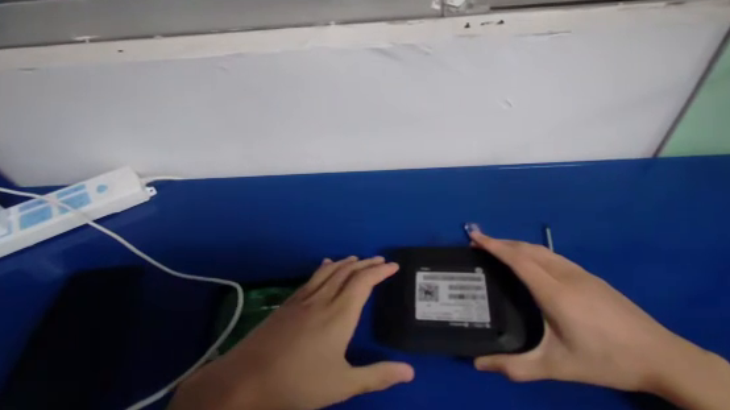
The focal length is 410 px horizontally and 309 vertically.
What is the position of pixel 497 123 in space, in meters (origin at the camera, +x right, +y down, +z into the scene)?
(0.162, -0.130, 0.490)

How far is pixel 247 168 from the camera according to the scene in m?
0.573

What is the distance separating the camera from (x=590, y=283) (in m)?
0.335

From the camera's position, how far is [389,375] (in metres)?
0.333

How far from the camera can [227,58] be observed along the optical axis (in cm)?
39.6

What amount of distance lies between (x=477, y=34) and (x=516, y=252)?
266 millimetres

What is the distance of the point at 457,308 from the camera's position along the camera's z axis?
37.0 centimetres

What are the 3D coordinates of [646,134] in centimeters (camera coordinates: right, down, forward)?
(35.2, -11.6, 50.8)

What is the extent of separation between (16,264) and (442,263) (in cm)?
48.3

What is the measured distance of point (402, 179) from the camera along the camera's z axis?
23.33 inches

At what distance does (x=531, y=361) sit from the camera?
1.090 feet

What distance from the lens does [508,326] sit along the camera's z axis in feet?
1.171

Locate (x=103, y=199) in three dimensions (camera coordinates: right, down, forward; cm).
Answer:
(-33.2, -1.0, 53.6)

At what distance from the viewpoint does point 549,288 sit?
329mm
